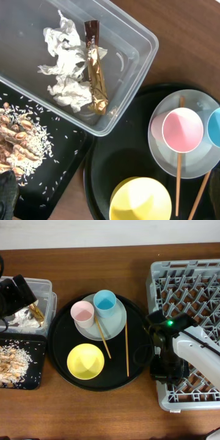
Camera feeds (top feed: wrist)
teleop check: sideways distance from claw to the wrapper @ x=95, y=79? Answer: The left/right gap between the gripper fingers and the wrapper @ x=95, y=79 measures 3.6 cm to the left.
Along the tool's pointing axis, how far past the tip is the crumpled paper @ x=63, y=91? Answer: The approach depth from the fingertips to the crumpled paper @ x=63, y=91 is about 25.5 cm.
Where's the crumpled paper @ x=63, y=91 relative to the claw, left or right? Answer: To center on the crumpled paper @ x=63, y=91, the arm must translate left.
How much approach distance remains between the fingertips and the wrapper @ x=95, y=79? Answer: For the fingertips to be even with the wrapper @ x=95, y=79, the arm must advance 26.9 cm.
